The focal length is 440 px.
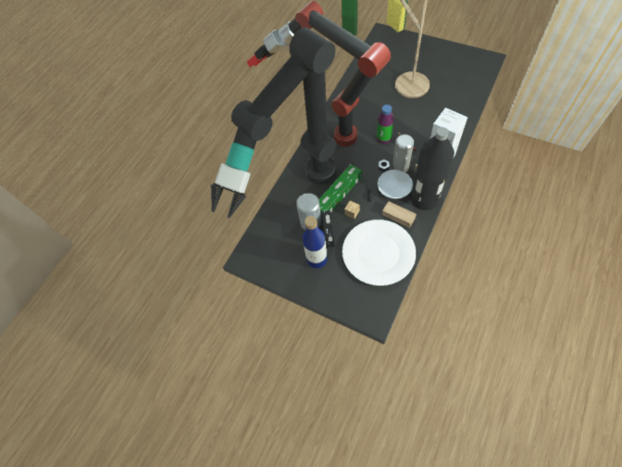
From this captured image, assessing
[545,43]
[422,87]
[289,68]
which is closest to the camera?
[289,68]

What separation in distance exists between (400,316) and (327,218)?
3.090 feet

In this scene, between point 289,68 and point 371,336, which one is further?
point 371,336

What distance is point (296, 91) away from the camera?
2763 mm

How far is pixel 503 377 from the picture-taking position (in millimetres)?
1880

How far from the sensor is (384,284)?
1.240 meters

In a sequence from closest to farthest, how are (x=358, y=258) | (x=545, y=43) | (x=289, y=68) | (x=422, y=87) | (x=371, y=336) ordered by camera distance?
(x=289, y=68) → (x=371, y=336) → (x=358, y=258) → (x=422, y=87) → (x=545, y=43)

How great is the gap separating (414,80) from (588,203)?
1.289m

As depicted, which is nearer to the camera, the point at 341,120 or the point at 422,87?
the point at 341,120

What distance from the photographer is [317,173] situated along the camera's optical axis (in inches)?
55.58

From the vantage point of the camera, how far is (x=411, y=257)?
1.274 metres

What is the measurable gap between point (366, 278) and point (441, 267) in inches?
39.38

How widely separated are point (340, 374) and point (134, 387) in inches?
36.61

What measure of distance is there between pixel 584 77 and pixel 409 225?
54.36 inches

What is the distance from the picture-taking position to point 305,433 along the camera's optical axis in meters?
1.841

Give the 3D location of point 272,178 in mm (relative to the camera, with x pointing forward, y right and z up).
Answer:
(2465, -214, 309)

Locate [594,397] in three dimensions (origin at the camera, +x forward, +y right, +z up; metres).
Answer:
(1.815, 1.168, -0.676)

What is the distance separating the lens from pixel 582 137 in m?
2.300

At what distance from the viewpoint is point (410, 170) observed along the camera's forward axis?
1.431 m

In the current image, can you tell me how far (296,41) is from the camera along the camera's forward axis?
3.333ft

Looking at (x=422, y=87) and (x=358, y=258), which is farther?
(x=422, y=87)

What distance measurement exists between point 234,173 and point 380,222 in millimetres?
466

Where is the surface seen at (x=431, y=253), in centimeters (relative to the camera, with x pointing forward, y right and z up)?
(217.4, 59.7, -9.8)
